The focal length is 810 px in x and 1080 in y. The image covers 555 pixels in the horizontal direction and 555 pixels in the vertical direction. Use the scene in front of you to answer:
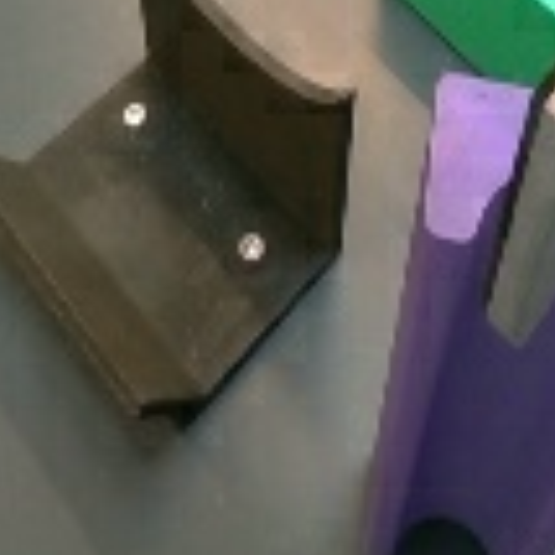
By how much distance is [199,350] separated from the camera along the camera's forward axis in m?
0.316

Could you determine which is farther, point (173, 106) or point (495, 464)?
point (173, 106)

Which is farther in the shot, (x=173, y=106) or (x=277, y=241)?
(x=173, y=106)

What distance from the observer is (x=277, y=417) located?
311mm

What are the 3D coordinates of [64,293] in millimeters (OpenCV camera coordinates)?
(-77, 4, 294)

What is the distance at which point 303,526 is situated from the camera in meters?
0.294

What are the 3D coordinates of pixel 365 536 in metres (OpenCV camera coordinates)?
(0.030, 0.066, 0.278)

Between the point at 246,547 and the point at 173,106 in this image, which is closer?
the point at 246,547

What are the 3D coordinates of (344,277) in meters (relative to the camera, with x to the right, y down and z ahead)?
(0.028, 0.000, 0.338)

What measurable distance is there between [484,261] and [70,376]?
0.623 ft

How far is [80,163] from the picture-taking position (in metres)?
0.355

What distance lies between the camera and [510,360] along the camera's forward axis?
214 mm

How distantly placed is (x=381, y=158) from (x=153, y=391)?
0.462 ft

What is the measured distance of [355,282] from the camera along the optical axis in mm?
337

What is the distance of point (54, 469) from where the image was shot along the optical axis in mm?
302

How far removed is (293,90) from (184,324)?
0.267 ft

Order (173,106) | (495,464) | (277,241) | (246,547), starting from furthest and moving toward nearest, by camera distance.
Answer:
(173,106) → (277,241) → (246,547) → (495,464)

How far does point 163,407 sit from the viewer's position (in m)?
0.286

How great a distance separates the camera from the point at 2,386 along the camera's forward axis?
0.317m

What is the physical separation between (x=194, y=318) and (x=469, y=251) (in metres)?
0.172

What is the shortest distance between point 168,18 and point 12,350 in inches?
4.83

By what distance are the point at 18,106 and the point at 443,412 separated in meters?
0.237

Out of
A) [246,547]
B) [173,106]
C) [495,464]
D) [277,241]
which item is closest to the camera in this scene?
[495,464]
